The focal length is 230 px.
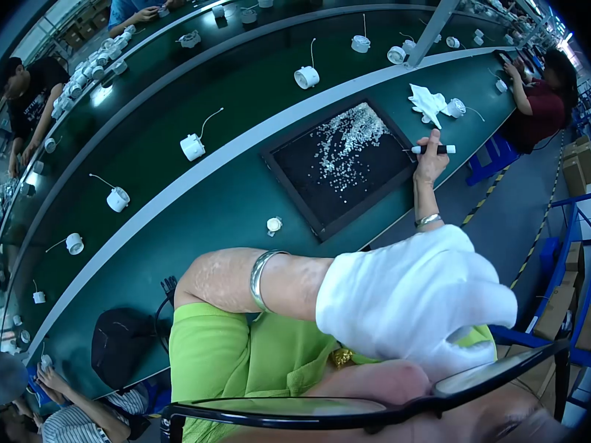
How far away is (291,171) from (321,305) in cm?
32.8

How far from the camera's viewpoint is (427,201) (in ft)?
1.320

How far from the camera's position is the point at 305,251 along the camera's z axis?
0.433 meters

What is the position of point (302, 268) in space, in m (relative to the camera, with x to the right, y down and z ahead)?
(0.005, 0.037, 0.176)

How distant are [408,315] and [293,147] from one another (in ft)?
1.331

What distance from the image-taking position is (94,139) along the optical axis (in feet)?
1.502

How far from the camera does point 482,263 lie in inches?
3.55

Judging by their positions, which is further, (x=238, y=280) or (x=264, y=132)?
(x=264, y=132)

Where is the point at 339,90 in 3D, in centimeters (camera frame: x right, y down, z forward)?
(11.1, -32.5, 48.8)

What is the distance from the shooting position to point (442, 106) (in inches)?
19.59

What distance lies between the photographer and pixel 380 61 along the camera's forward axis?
20.57 inches

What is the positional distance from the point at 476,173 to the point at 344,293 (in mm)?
1868

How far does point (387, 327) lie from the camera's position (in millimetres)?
97

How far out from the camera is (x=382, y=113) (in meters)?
0.464

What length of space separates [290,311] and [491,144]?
7.005 ft

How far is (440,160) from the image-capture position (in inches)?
14.81

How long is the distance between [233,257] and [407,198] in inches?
15.45

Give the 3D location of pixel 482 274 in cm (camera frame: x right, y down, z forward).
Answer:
(9.9, 2.6, 8.6)

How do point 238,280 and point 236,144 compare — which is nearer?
point 238,280

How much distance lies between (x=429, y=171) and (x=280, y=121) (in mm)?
323
